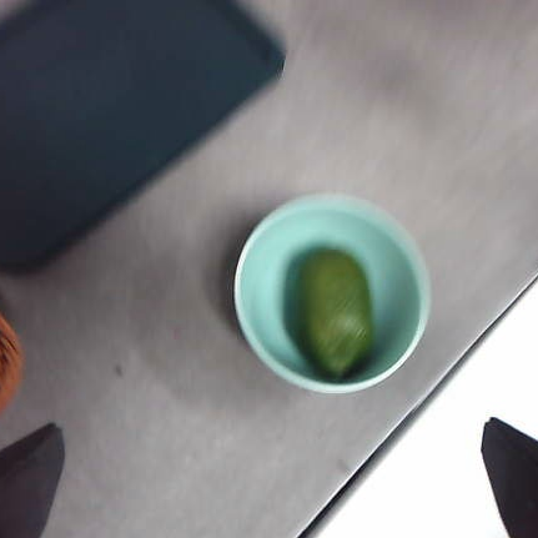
required lateral move for the pale teal bowl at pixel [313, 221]	Right.
the avocado left-right relation to gripper	Right.
the avocado depth	13.4 inches.
end effector to the pale teal bowl axial	10.2 inches.
